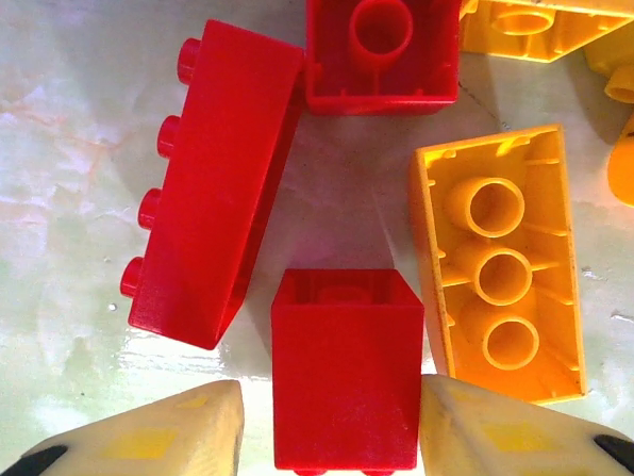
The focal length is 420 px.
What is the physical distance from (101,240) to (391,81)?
8.8 cm

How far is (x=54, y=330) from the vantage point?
0.394 feet

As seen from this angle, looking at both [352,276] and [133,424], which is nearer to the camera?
[133,424]

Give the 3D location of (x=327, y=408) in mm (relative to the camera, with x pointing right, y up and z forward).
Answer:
(2, -35, 85)

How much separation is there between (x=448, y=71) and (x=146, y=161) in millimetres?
80

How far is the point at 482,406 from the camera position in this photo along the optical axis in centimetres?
7.3

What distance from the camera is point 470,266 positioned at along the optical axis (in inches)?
3.73

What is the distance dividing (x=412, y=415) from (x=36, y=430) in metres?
0.114

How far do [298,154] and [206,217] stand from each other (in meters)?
0.037

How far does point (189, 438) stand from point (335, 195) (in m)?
0.069

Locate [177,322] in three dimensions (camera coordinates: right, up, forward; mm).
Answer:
(-29, -17, 86)

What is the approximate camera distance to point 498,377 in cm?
10.2

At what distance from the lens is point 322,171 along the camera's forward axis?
11.2 cm

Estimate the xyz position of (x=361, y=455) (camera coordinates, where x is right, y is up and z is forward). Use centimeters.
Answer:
(0.9, -4.6, 8.7)

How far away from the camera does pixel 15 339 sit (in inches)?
4.76

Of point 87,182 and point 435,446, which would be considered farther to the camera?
point 87,182

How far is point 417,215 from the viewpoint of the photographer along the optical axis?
10.3cm

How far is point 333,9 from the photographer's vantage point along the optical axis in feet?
0.281

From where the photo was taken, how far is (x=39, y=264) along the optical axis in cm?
11.7
